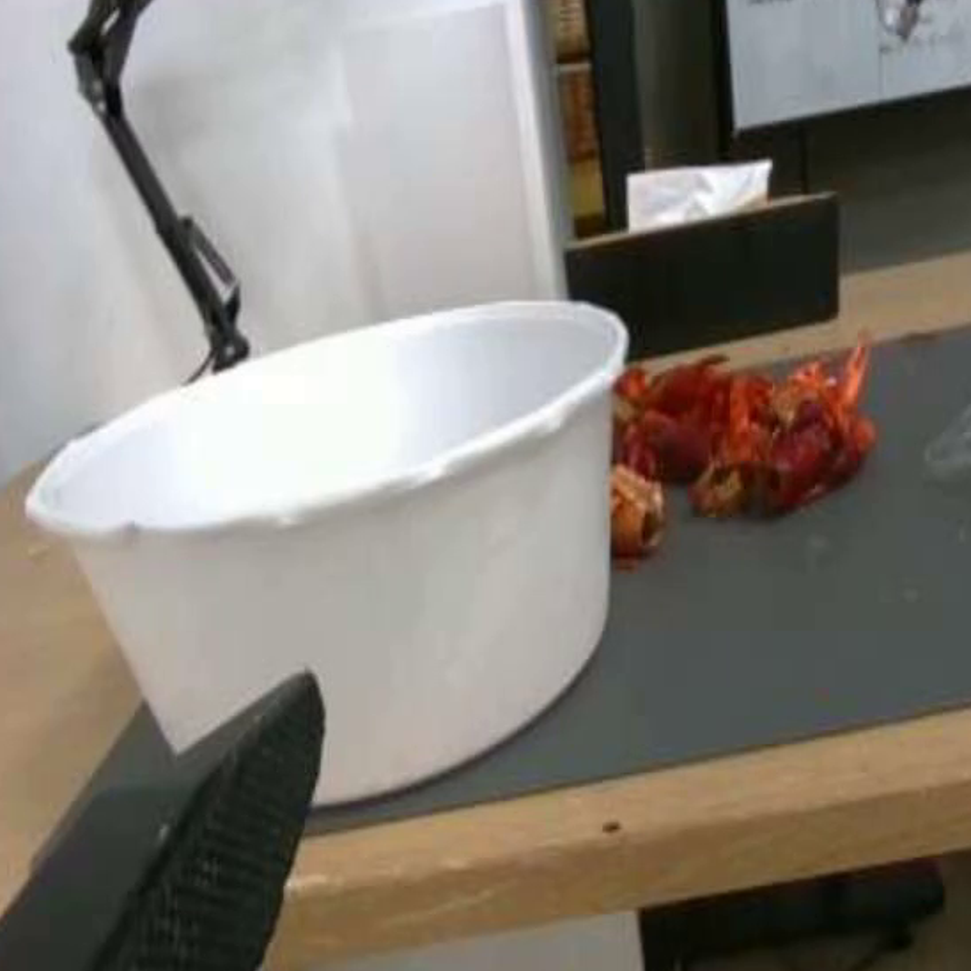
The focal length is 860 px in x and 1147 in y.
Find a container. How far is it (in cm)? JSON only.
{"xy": [369, 511], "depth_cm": 23.8}
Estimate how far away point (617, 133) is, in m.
0.97
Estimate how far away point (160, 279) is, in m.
0.84
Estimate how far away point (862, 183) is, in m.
2.88
